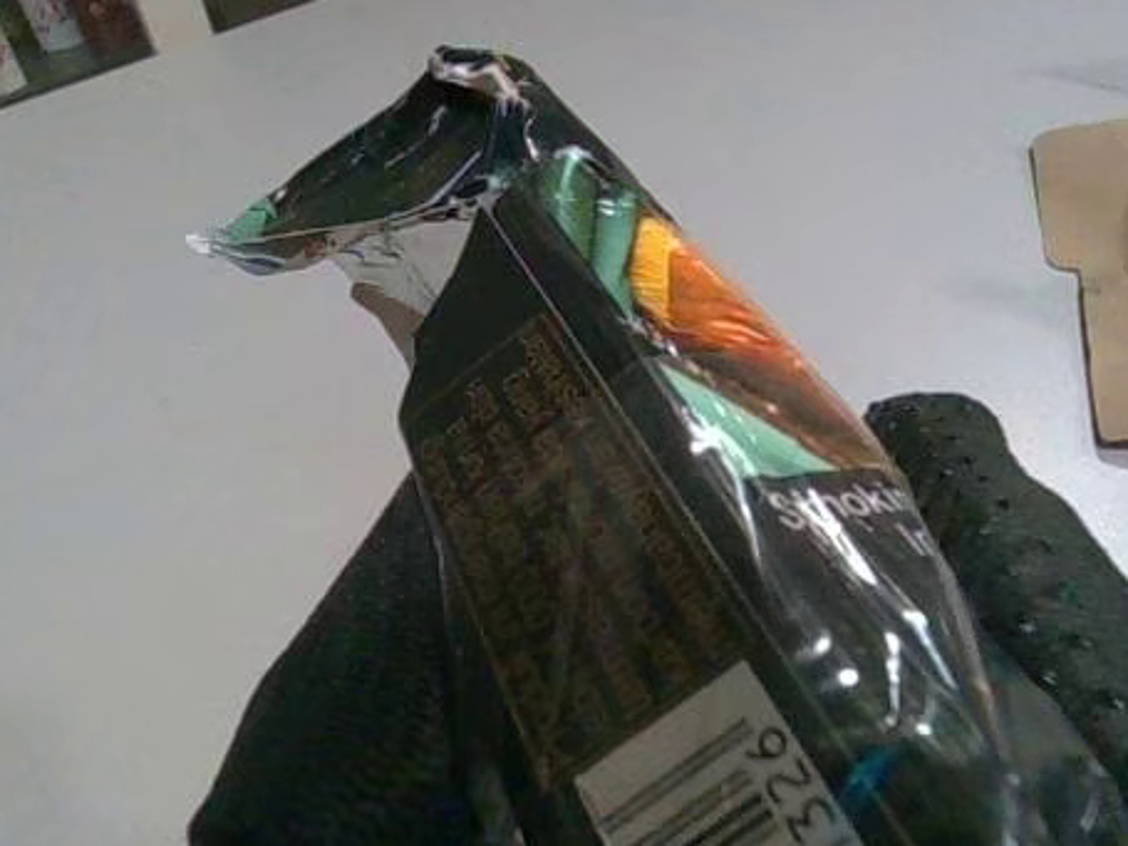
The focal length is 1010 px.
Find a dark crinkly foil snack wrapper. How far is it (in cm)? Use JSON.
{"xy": [747, 725], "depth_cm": 5.6}
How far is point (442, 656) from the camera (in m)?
0.066
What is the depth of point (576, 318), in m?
0.065
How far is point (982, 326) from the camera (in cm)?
25.9
